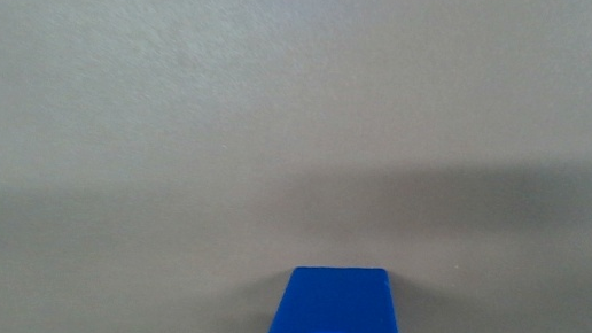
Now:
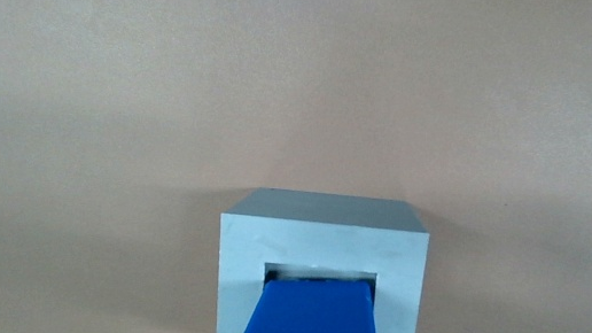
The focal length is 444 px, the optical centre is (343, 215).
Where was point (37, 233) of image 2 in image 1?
[468, 41]
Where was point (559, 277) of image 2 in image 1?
out of view
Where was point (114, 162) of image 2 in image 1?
out of view
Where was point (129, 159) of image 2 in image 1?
out of view
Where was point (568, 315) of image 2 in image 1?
out of view
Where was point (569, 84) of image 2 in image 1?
out of view
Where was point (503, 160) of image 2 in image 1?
out of view
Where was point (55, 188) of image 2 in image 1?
out of view
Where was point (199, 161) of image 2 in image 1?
out of view
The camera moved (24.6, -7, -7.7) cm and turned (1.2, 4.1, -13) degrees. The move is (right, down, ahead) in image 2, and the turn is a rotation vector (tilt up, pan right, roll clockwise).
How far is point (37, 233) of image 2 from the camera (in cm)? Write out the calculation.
In image 1: (468, 41)
Lens distortion: small
With the camera's turn undone = (468, 41) rotated by (-1.2, -4.1, 13) degrees = (467, 83)
Shift in x = 467 − 37 = 430 px
Pixels from centre = 467 − 343 = 124 px
Depth = (focal length × move right − pixels from centre × move ahead) ÷ shift = (444 × 24.6 − 124 × (-7.7)) ÷ 430 = (10922.4 − (-954.8)) ÷ 430 = 11877.2 ÷ 430 = 27.6 cm
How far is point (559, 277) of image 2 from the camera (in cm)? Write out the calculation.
In image 1: out of view, so can't triangulate
Depth by eye ≈ 27.7 cm
